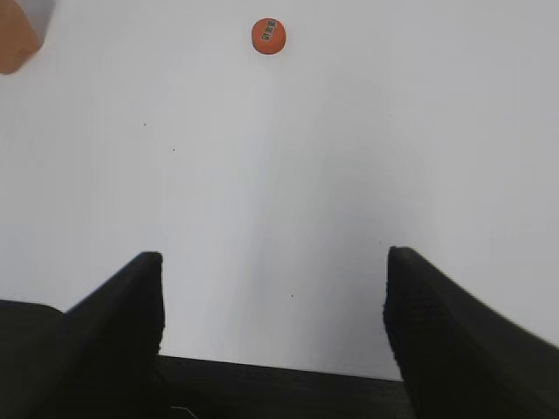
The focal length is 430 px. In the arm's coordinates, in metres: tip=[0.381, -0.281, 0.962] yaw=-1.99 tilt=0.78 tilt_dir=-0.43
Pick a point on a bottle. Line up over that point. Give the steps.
Bottle: pixel (20, 43)
Spot straight below the gripper: (268, 323)
Offset right in the image ~ -0.199 m
Offset up in the image ~ 0.217 m
Image right, in the arm's axes = (cos(yaw), sin(yaw)) = (cos(-1.99), sin(-1.99)) = (-0.407, -0.913)
Image up, in the arm's axes = (-sin(yaw), cos(yaw)) = (0.913, -0.407)
Move = offset right * image right + offset up * image up = -0.199 * (-0.407, -0.913) + 0.217 * (0.913, -0.407) = (0.279, 0.093) m
Goal = tip + move = (0.381, -0.281) + (0.279, 0.093) = (0.660, -0.188) m
Length of the move = sqrt(0.279**2 + 0.093**2) = 0.294 m
Lined up already (within 0.02 m)? 0.294 >= 0.02, so no
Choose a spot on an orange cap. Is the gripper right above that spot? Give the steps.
Orange cap: pixel (268, 30)
Spot straight below the gripper: (268, 323)
Offset right in the image ~ 0.000 m
Offset up in the image ~ 0.228 m
Image right, in the arm's axes = (cos(yaw), sin(yaw)) = (cos(-1.99), sin(-1.99)) = (-0.407, -0.913)
Image up, in the arm's axes = (-sin(yaw), cos(yaw)) = (0.913, -0.407)
Move = offset right * image right + offset up * image up = 0.000 * (-0.407, -0.913) + 0.228 * (0.913, -0.407) = (0.208, -0.093) m
Goal = tip + move = (0.381, -0.281) + (0.208, -0.093) = (0.589, -0.374) m
Length of the move = sqrt(0.208**2 + (-0.093)**2) = 0.228 m
Lined up (within 0.02 m)? 0.228 >= 0.02, so no
